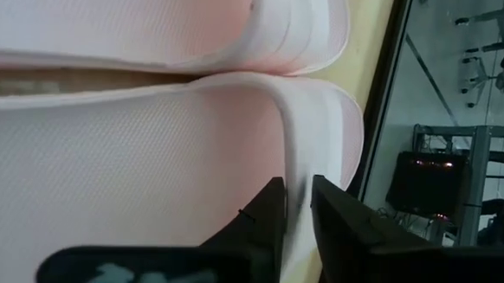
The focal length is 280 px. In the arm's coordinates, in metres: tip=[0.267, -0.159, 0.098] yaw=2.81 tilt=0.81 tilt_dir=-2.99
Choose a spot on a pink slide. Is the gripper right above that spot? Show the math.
Pink slide: pixel (169, 27)
Going straight down, the gripper lands at: (296, 188)
Error right in the image ≈ -0.036 m
Error up in the image ≈ 0.064 m
Image right, in the arm's axes = (cos(yaw), sin(yaw)) = (cos(2.81), sin(2.81)) = (-0.946, 0.326)
Image up, in the arm's axes = (-sin(yaw), cos(yaw)) = (-0.326, -0.946)
Move = error right × image right + error up × image up = -0.036 × (-0.946, 0.326) + 0.064 × (-0.326, -0.946) = (0.013, -0.072) m
Goal = tip + move = (0.267, -0.159) + (0.013, -0.072) = (0.280, -0.231) m
Distance to move = √(0.013² + (-0.072)²) = 0.073 m
Lined up (within 0.02 m)? 0.073 ≥ 0.02, so no
